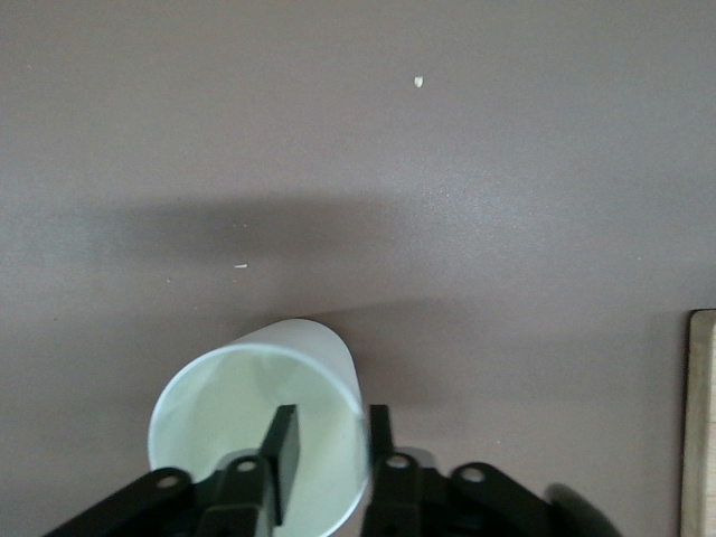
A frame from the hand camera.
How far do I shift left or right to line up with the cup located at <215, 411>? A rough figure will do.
0.05 m to the left
